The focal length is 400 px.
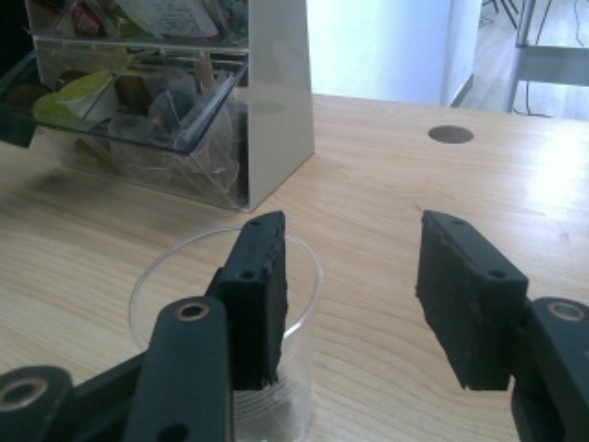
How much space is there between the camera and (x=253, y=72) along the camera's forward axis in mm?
309

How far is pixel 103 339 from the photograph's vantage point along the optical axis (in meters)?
0.254

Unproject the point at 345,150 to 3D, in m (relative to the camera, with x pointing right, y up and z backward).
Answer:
(0.056, 0.078, -0.436)

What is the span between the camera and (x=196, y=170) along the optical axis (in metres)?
0.312

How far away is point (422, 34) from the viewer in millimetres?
1611

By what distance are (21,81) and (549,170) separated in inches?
20.54

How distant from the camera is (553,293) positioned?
247 mm

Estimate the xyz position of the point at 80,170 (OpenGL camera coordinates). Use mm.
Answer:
(-232, 55, -448)

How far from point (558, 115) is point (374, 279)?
2.100m

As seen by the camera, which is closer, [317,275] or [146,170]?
[317,275]

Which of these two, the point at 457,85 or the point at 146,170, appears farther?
the point at 457,85

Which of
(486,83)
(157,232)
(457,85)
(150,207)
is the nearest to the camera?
(157,232)

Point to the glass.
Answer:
(295, 382)

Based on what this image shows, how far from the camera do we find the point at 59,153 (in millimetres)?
448

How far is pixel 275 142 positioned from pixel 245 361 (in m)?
0.298

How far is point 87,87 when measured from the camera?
0.367 meters

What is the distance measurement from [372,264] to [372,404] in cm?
10.5

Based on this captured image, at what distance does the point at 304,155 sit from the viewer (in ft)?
1.362
